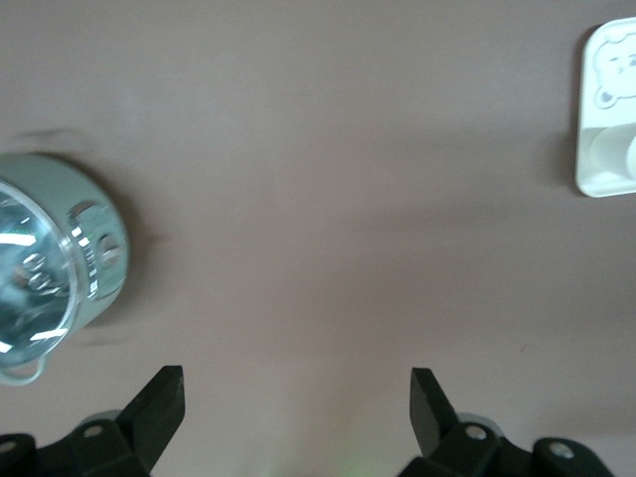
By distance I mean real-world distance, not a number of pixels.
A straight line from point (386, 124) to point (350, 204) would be 0.117 m long.
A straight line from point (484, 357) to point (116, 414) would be 0.610 m long.
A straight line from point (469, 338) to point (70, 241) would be 0.567 m long.
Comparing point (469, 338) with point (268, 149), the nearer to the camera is point (268, 149).
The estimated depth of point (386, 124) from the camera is 0.515 m.
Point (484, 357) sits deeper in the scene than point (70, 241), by 0.193 m.
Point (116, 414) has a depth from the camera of 0.120 m.
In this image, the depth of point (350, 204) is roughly 0.545 m.
